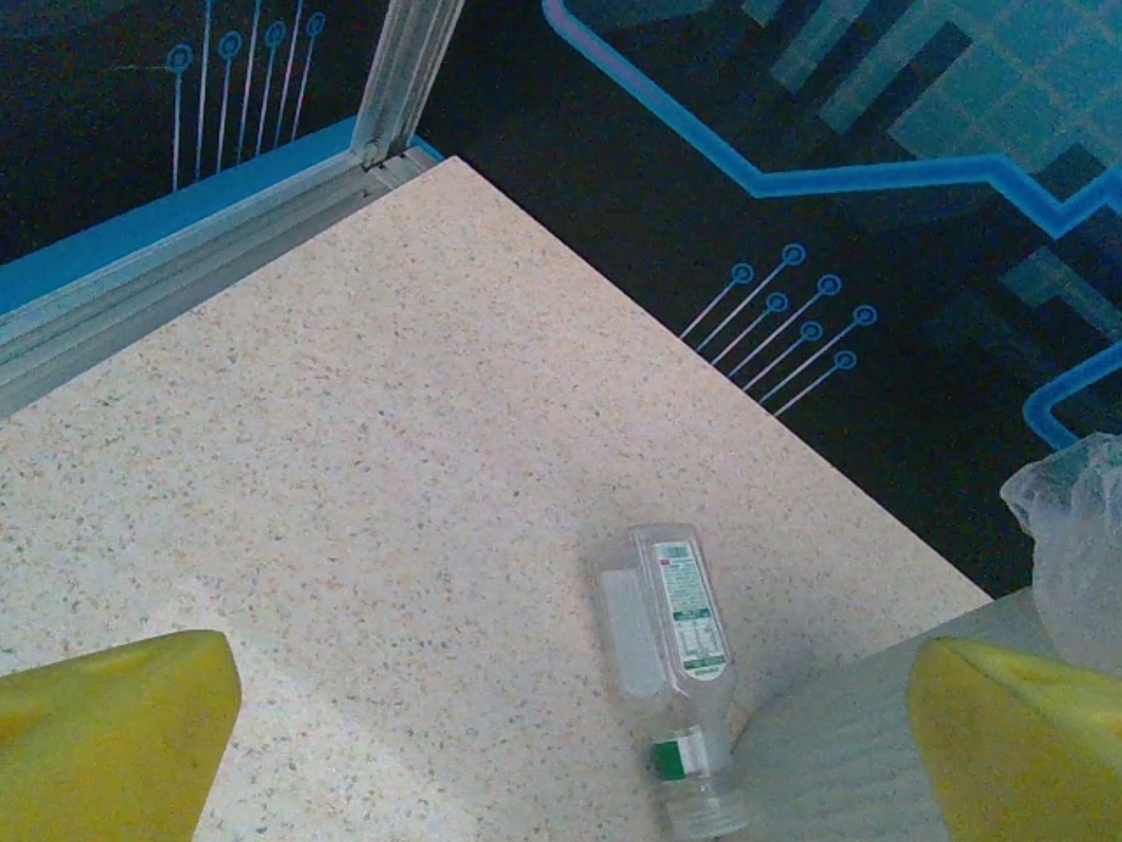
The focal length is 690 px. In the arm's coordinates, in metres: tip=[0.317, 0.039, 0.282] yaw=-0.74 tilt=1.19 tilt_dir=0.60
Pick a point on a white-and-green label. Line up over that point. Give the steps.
White-and-green label: at (703, 658)
Where the gripper would land: below the picture
Offset right in the picture ≈ 0.198 m
Offset up in the picture ≈ 0.093 m
Picture right, in the arm's axes = (cos(yaw), sin(yaw)) = (cos(-0.74), sin(-0.74)) = (0.738, -0.674)
Picture up, in the arm's axes = (-sin(yaw), cos(yaw)) = (0.674, 0.738)
Move = offset right × picture right + offset up × picture up = 0.198 × (0.738, -0.674) + 0.093 × (0.674, 0.738) = (0.209, -0.065) m
New position = tip + move = (0.317, 0.039) + (0.209, -0.065) = (0.526, -0.026) m
Length of the move = √(0.209² + (-0.065)²) = 0.219 m
Lined up already (within 0.02 m)? 0.219 ≥ 0.02, so no
